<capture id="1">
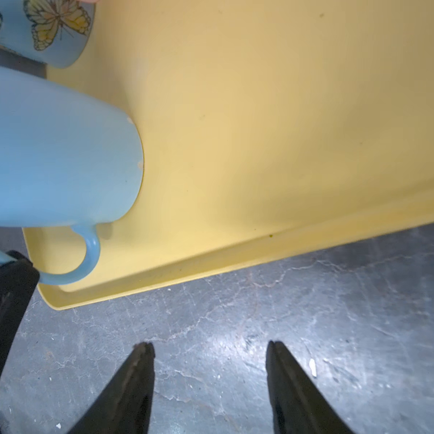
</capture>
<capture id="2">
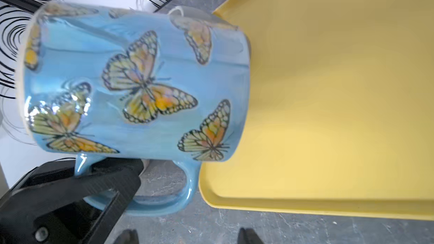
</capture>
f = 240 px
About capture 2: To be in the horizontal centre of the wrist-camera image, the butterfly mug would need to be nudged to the right.
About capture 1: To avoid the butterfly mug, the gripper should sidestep right.
